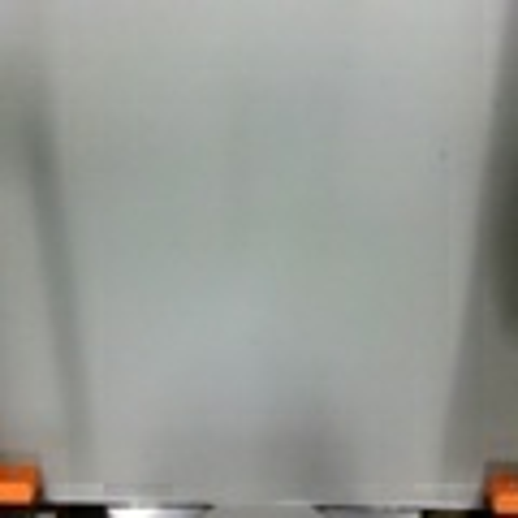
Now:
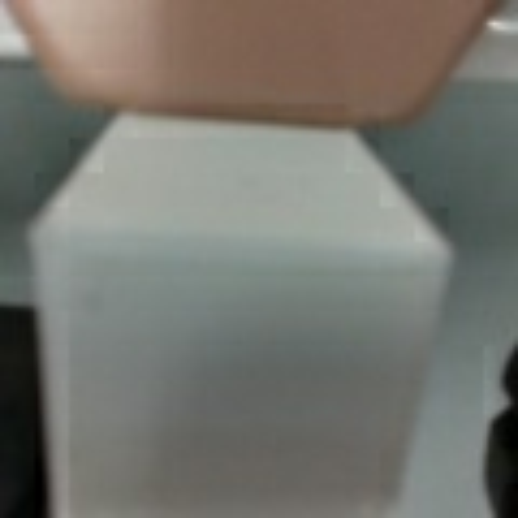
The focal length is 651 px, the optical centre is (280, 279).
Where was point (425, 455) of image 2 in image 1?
out of view
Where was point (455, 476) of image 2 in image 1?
out of view
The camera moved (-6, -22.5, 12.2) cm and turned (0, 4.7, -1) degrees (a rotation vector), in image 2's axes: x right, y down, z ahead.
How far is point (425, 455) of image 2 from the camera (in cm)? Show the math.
Match in image 1: out of view, so can't triangulate
Depth by eye ≈ 13.5 cm
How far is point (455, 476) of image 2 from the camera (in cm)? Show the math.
Match in image 1: out of view, so can't triangulate
Depth by eye ≈ 13.6 cm
